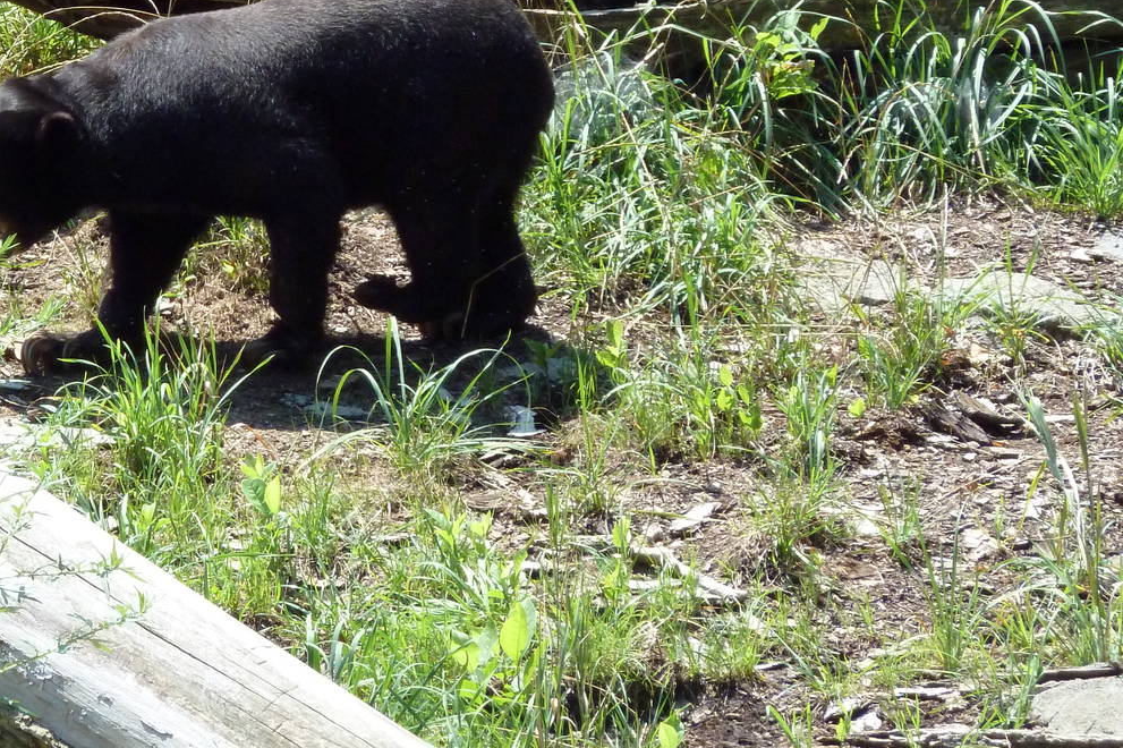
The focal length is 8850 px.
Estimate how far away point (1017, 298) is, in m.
16.886
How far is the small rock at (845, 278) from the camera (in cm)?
1706.5
